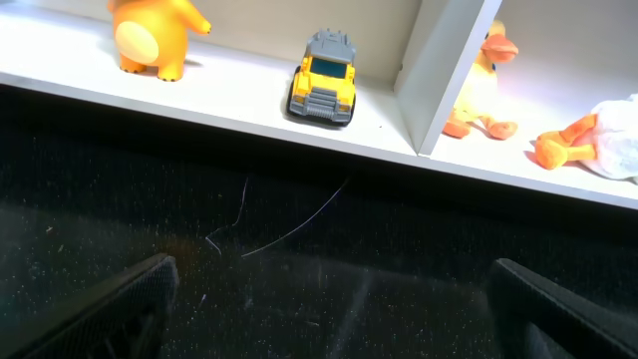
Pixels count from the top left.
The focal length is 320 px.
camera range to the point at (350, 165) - 0.449 metres
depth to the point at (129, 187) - 0.332 metres
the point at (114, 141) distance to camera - 0.389 metres
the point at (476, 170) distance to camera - 0.301 metres
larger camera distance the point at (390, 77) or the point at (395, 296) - The point at (390, 77)
